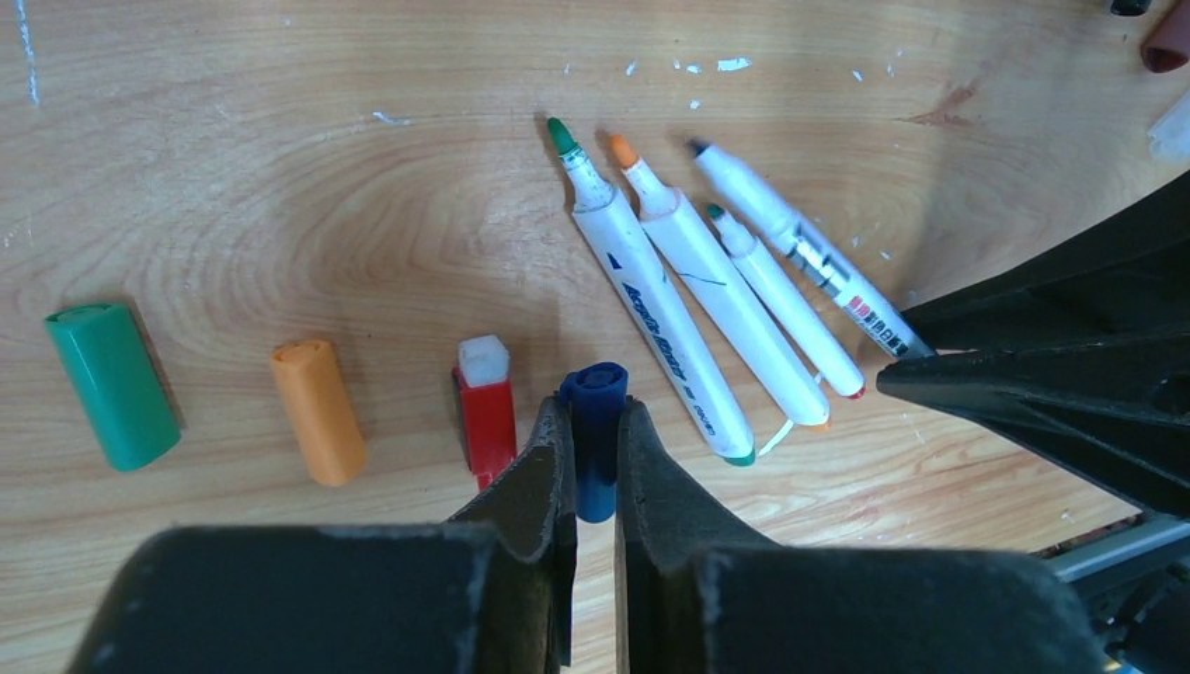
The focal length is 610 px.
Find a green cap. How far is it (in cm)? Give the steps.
Location: (93, 329)
Edge pixels: (82, 305), (152, 461)
Apparent span = √((152 - 82)² + (461 - 305)²) = 171 px
Actual span ≈ 3.1 cm
Distance = focal length · actual span / apparent span = 610 · 3.1 / 171 = 11.1 cm
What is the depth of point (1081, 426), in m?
0.15
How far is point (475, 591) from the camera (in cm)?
3.3
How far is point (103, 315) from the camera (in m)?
0.11
